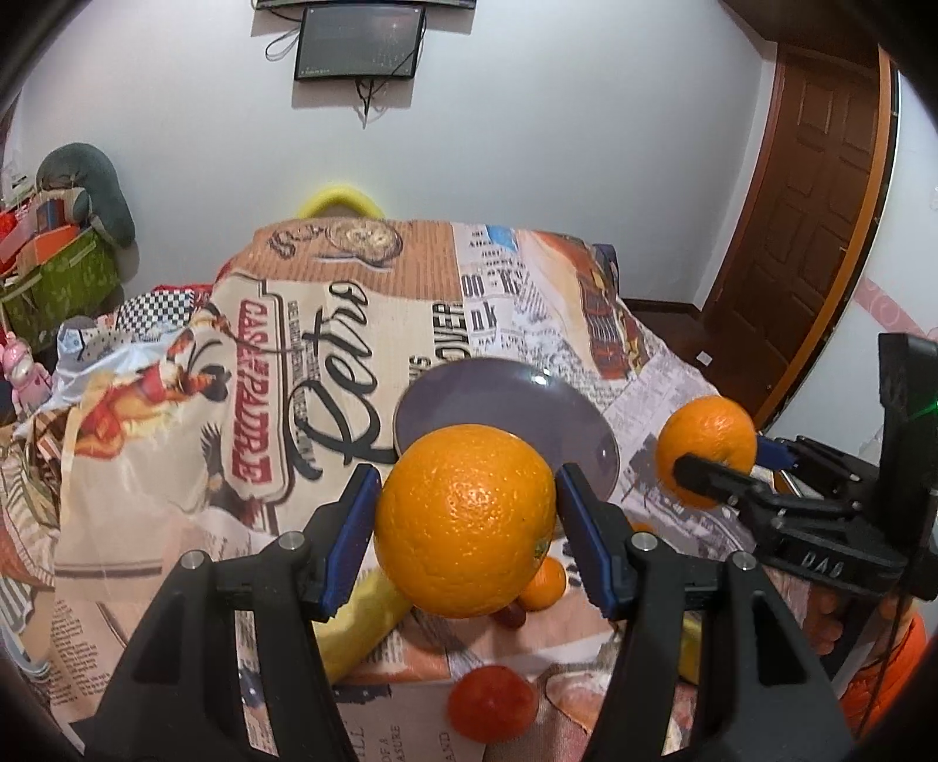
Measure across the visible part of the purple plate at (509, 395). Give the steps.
Physical span ≈ 19.6 cm
Edges: (403, 394), (615, 443)
Span in the image = √((615 - 403)² + (443 - 394)²) = 218 px
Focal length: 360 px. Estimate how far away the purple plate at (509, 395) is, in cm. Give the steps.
Distance = focal length · physical span / span in the image = 360 · 19.6 / 218 = 32.4 cm
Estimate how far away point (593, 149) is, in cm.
122.0
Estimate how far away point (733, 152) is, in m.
1.315
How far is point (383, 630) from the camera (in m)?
0.160
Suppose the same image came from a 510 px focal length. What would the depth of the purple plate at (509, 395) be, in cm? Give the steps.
Distance = focal length · physical span / span in the image = 510 · 19.6 / 218 = 45.9 cm
